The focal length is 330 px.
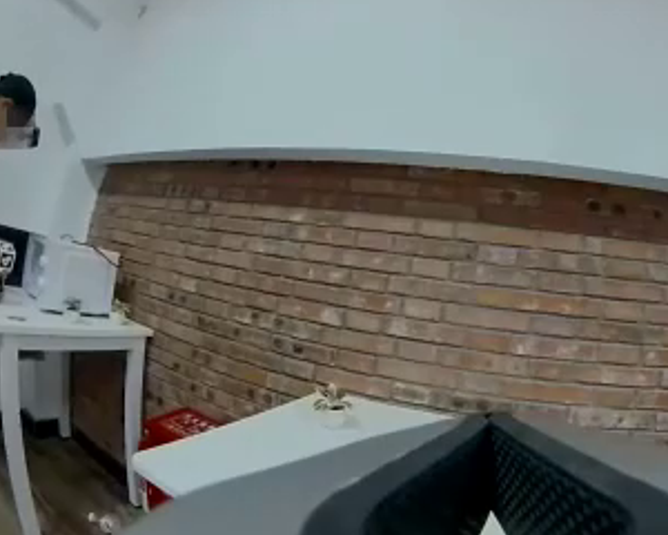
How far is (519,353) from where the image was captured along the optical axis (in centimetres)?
75.6

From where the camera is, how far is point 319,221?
1.098 metres

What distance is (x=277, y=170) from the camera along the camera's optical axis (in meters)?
1.217

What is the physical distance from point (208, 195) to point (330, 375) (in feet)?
2.732

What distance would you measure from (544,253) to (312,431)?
0.704 metres

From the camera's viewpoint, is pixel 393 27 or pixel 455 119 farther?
pixel 393 27

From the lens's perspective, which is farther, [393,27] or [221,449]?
[393,27]

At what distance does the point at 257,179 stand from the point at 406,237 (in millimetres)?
614

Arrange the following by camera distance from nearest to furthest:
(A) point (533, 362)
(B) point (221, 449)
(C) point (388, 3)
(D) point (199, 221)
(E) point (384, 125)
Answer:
1. (B) point (221, 449)
2. (A) point (533, 362)
3. (E) point (384, 125)
4. (C) point (388, 3)
5. (D) point (199, 221)

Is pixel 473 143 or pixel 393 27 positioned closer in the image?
pixel 473 143

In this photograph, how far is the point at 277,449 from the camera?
0.609 metres

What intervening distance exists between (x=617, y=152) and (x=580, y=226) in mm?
227

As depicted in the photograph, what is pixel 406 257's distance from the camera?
942mm

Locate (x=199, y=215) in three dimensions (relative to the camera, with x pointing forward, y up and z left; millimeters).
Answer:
(1368, 192, 526)

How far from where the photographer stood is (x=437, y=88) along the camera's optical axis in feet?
2.709

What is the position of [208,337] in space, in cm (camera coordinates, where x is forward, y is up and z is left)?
(125.1, -24.2, 44.7)

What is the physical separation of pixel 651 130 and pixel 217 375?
152.1cm

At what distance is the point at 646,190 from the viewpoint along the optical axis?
2.043 ft

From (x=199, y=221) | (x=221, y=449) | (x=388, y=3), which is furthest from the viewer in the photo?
(x=199, y=221)

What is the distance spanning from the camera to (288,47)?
1126 mm

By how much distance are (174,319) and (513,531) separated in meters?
1.429

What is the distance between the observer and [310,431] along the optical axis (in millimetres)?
699

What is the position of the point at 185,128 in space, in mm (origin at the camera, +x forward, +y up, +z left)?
(1292, 504, 590)
